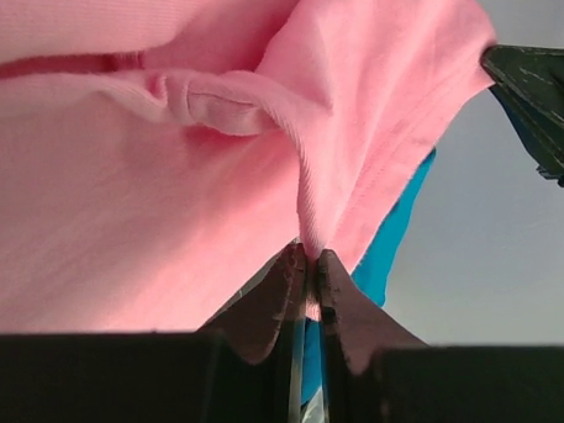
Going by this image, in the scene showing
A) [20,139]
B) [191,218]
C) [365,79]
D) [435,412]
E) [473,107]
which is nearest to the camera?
[435,412]

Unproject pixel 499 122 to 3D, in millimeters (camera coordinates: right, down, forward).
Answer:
(236, -96, 502)

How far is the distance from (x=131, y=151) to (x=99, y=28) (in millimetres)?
29

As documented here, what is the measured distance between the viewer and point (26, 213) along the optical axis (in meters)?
0.096

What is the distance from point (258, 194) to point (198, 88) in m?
0.067

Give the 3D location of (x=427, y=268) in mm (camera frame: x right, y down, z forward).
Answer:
(191, 74, 621)

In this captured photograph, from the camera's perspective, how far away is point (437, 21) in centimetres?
20.7

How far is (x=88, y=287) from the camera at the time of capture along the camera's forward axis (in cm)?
12.3

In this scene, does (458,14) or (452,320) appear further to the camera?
(452,320)

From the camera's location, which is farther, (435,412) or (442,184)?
(442,184)

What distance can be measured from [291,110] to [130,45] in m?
0.043

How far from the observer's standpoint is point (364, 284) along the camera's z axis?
425mm

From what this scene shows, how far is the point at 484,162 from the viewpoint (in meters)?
0.528

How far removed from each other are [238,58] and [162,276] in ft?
0.221

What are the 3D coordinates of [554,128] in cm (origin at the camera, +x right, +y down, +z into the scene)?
(14.2, -4.3, 23.8)

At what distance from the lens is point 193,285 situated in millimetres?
162

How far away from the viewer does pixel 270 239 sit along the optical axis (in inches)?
7.87

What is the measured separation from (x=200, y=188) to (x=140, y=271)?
29mm

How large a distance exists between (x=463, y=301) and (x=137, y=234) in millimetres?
572

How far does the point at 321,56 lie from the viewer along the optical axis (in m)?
0.135

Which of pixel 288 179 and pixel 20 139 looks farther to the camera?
pixel 288 179

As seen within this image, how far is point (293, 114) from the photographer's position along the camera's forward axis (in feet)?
0.406

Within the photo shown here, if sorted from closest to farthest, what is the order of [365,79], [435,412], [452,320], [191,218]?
[435,412]
[191,218]
[365,79]
[452,320]
